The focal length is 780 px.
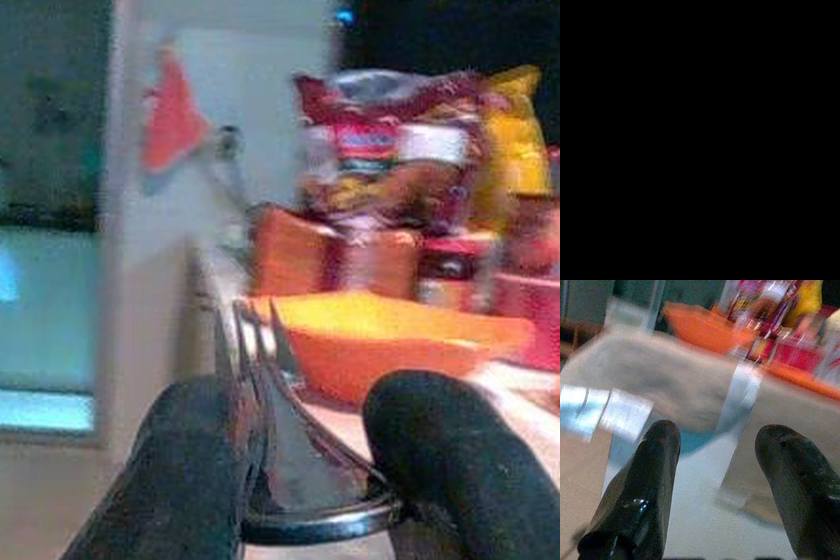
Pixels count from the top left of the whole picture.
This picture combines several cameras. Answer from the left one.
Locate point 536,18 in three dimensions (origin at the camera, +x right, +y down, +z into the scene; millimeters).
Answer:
(300, -307, 943)

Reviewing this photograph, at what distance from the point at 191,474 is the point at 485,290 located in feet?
2.41

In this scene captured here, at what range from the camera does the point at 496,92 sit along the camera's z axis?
81.6 centimetres

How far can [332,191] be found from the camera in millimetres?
792

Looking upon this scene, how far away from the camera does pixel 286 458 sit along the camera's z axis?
4.13 inches

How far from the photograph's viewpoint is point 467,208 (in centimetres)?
81.1

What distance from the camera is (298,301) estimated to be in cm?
59.4

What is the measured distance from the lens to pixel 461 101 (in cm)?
80.2

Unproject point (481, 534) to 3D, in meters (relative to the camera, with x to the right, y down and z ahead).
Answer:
(0.017, 0.022, 0.066)

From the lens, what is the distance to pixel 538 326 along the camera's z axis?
2.289ft

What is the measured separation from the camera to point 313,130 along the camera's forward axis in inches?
31.01

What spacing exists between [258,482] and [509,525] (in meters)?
0.04

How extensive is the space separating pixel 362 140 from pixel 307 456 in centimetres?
70.3

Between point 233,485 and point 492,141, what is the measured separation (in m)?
0.79

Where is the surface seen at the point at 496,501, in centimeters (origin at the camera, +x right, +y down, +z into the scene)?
(1.9, 2.0, 6.9)

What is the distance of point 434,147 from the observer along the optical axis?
78.2 cm
